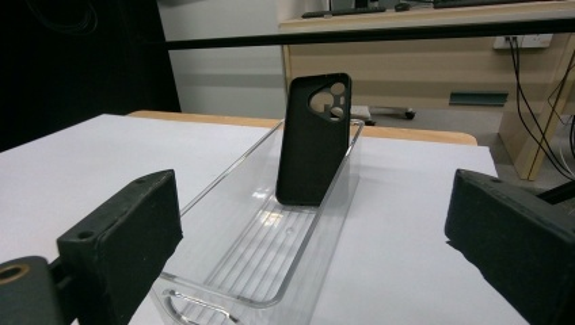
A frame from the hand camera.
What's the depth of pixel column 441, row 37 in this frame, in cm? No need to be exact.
96 centimeters

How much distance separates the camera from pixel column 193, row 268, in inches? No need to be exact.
9 inches

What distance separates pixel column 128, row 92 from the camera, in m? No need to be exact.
1.59 meters

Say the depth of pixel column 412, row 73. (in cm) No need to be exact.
135 centimeters

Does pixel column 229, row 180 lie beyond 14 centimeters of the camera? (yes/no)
yes

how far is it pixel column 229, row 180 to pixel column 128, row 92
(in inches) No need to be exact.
63 inches

